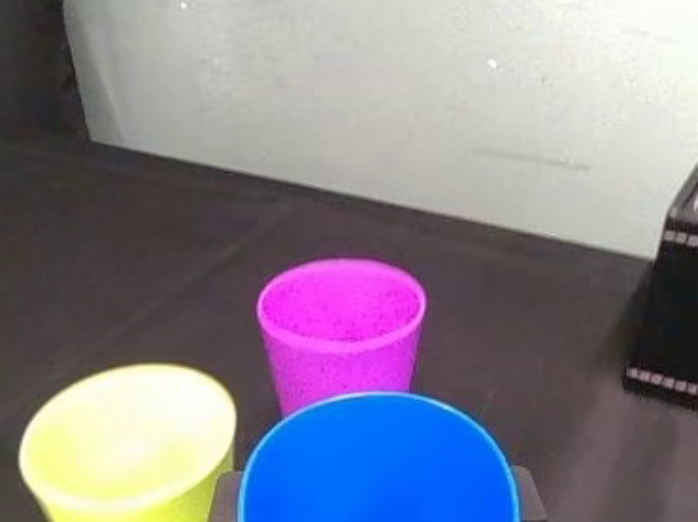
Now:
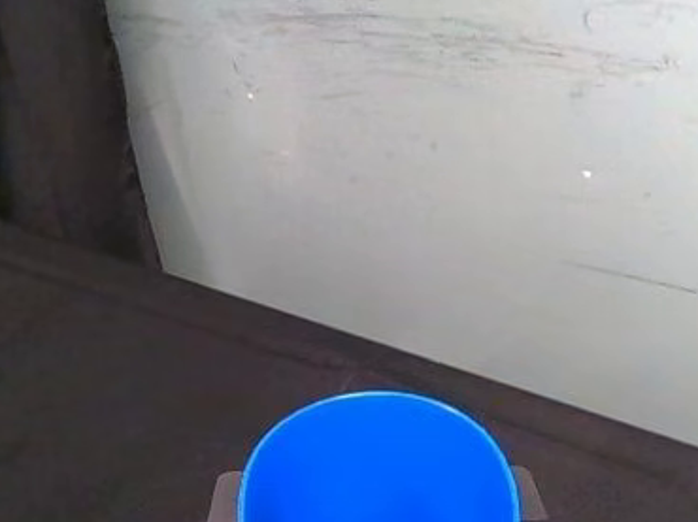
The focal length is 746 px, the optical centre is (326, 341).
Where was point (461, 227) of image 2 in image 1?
[381, 122]
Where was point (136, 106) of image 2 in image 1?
[69, 21]
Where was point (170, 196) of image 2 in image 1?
[103, 113]
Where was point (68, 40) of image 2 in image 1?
out of view
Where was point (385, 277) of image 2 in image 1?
[312, 179]
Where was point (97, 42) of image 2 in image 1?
out of view
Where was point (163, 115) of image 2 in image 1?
[96, 29]
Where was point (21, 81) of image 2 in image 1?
out of view
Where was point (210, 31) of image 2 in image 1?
out of view
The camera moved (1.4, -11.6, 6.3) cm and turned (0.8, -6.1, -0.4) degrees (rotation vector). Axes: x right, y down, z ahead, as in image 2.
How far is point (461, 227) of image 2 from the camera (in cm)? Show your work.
Match in image 1: (381, 122)
Lens distortion: small
Without the rotation = (381, 122) rotated by (-0.8, 6.1, 0.4) degrees = (463, 131)
Parallax in y = 131 - 227 = -96 px
Pixels from centre = 131 - 341 = -210 px
Depth = (focal length × move down - pixels from centre × move ahead) / parallax = (746 × (-11.6) - (-210) × 6.3) / (-96) = (-8653.6 - (-1323)) / (-96) = -7330.6 / (-96) = 76.4 cm
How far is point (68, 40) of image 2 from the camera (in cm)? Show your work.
Match in image 1: out of view, so can't triangulate
Depth ≈ 79.4 cm
